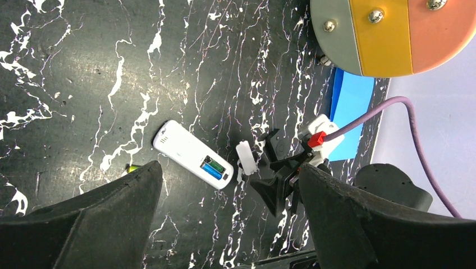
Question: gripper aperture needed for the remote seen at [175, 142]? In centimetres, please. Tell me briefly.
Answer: From the image, the width of the remote seen at [175, 142] is estimated at 4.4cm.

